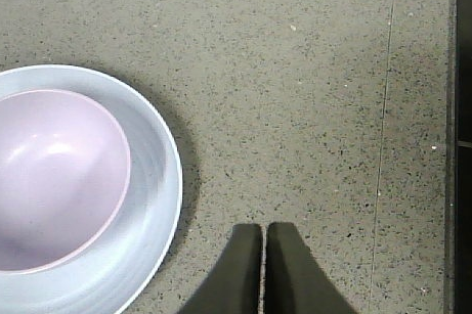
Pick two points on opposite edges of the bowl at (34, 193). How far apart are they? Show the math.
Physical size ~ 13.1 cm
Opposite edges: (34, 90), (34, 271)
Size in the image = 271 - 90 = 181 px
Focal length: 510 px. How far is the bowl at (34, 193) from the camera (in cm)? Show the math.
Distance from the camera = focal length * physical size / size in the image = 510 * 13.1 / 181 = 36.9 cm
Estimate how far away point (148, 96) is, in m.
0.441
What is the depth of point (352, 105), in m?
0.443
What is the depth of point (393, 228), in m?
0.394
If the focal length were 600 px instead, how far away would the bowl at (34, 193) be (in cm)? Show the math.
Distance from the camera = focal length * physical size / size in the image = 600 * 13.1 / 181 = 43.4 cm
